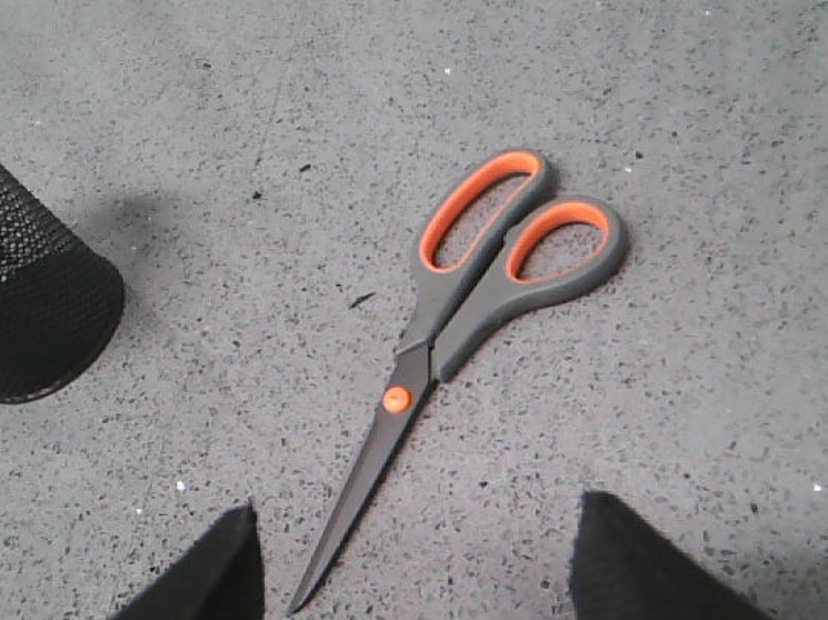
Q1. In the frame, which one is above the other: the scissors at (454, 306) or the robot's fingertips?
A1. the scissors at (454, 306)

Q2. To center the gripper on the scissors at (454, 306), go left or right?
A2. right

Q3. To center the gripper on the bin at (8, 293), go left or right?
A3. left

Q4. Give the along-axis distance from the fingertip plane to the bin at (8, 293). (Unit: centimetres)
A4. ~19.5cm

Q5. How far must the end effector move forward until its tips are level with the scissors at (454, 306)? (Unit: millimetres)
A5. ~178mm

